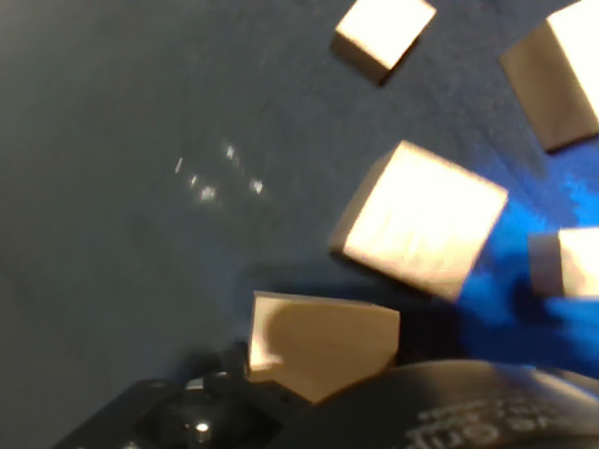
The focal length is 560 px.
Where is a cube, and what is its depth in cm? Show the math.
Position in the image: (568, 253)
Endpoints: (570, 230), (570, 297)
Apparent size = 297 - 230 = 67 px
Actual size ≈ 2.9 cm
Distance = focal length * actual size / apparent size = 560 * 2.9 / 67 = 24.2 cm
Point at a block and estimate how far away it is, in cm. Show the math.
Position in the image: (424, 210)
Endpoints: (390, 275), (448, 161)
Apparent size = sqrt((448 - 390)^2 + (275 - 161)^2) = 128 px
Actual size ≈ 5.0 cm
Distance = focal length * actual size / apparent size = 560 * 5.0 / 128 = 21.9 cm
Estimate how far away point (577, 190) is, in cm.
26.7
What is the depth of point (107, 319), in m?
0.279
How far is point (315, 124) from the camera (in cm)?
27.4
